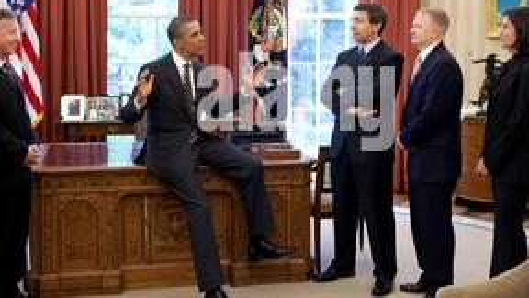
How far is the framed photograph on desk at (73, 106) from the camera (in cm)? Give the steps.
Endpoints: (73, 93), (73, 122)
Real span ≈ 25.0 cm
Span in the image = 122 - 93 = 29 px
Focal length ≈ 850 px
Depth = focal length · real span / span in the image = 850 · 25.0 / 29 = 732.8 cm
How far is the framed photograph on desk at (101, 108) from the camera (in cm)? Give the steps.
Endpoints: (86, 108), (120, 108)
Real span ≈ 30.0 cm
Span in the image = 120 - 86 = 34 px
Depth = focal length · real span / span in the image = 850 · 30.0 / 34 = 750.0 cm
